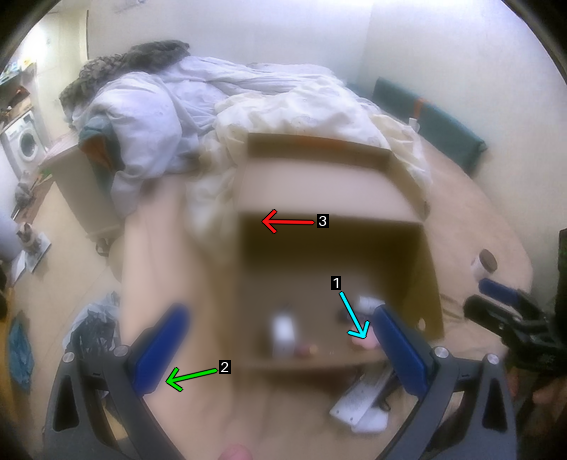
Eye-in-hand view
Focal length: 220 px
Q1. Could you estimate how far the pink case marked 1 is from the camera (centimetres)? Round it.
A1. roughly 29 centimeters

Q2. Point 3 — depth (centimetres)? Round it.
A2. roughly 29 centimeters

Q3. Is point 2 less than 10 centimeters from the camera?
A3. no

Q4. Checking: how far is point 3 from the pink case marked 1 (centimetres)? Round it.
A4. roughly 22 centimeters

